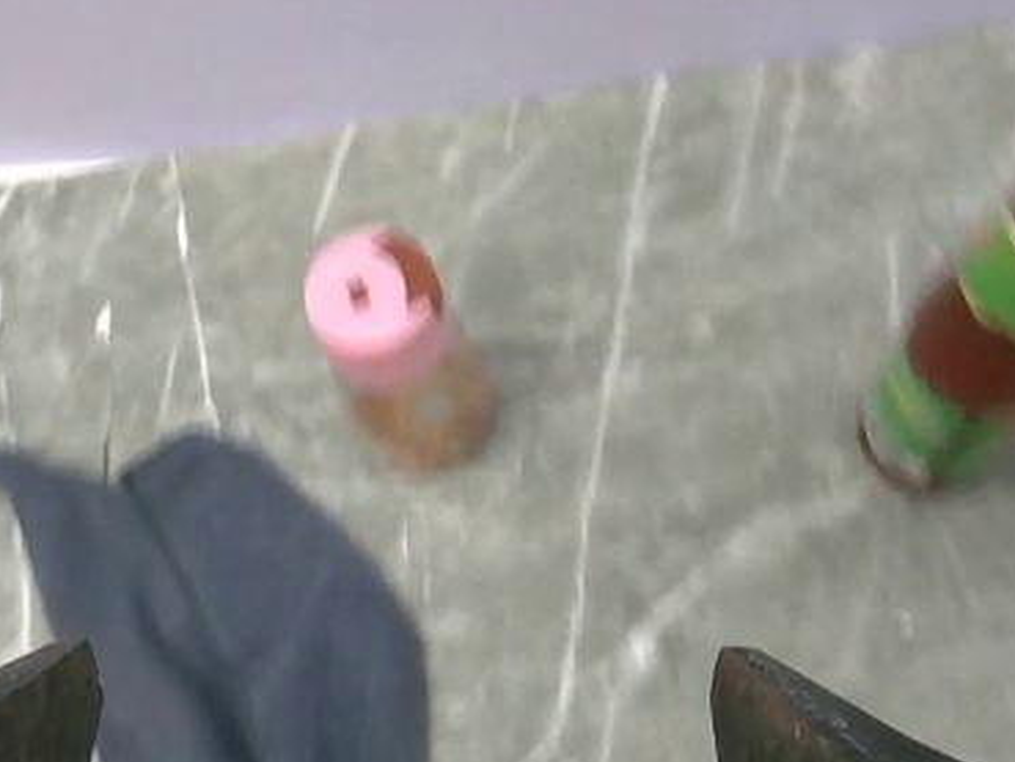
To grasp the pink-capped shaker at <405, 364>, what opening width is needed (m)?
I'd say 0.045 meters.
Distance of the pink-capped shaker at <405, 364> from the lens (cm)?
I'd estimate 38.4 centimeters.
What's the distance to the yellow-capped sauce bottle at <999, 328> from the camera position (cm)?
31.5 centimeters.
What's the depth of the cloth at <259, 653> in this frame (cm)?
It's 44.2 centimeters away.
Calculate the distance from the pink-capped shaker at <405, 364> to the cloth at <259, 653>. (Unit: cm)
The distance is about 13.7 centimeters.
